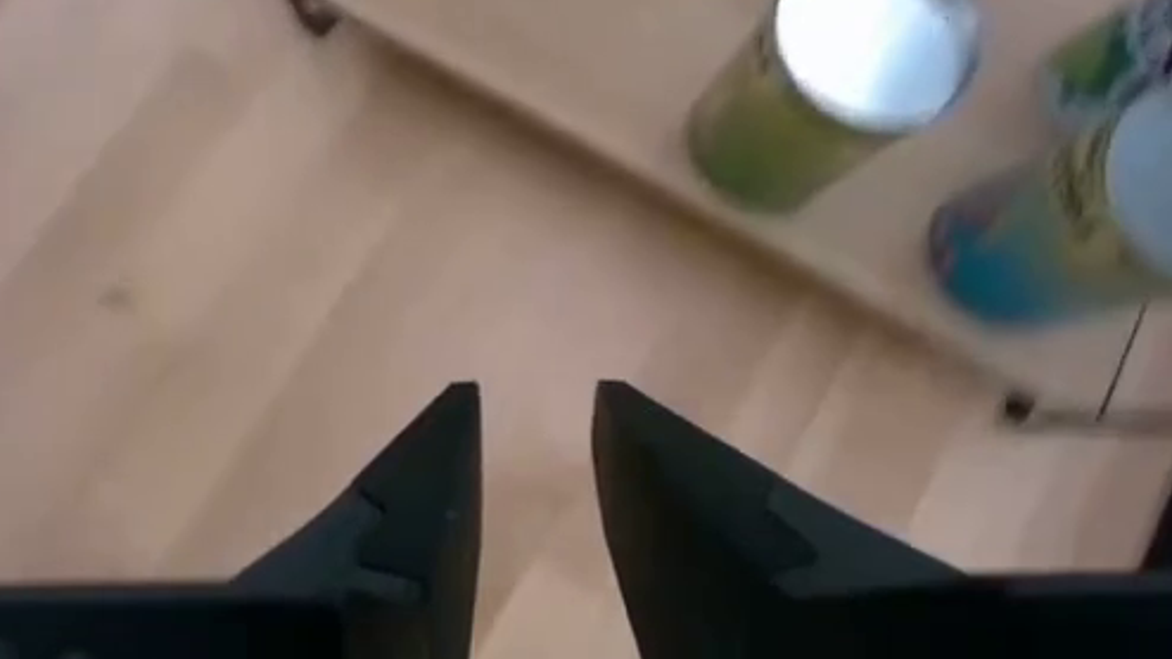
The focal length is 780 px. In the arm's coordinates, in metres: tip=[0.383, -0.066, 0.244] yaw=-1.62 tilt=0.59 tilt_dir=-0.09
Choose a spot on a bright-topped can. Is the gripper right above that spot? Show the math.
Bright-topped can: pixel (1156, 43)
Going straight down, the gripper lands at: (483, 462)
Offset right in the picture ≈ 0.250 m
Offset up in the picture ≈ 0.152 m
Picture right, in the arm's axes = (cos(yaw), sin(yaw)) = (cos(-1.62), sin(-1.62)) = (-0.049, -0.999)
Picture up, in the arm's axes = (-sin(yaw), cos(yaw)) = (0.999, -0.049)
Move = offset right × picture right + offset up × picture up = 0.250 × (-0.049, -0.999) + 0.152 × (0.999, -0.049) = (0.140, -0.257) m
New position = tip + move = (0.383, -0.066) + (0.140, -0.257) = (0.523, -0.323) m
Length of the move = √(0.140² + (-0.257)²) = 0.293 m
Lined up (within 0.02 m)? 0.293 ≥ 0.02, so no
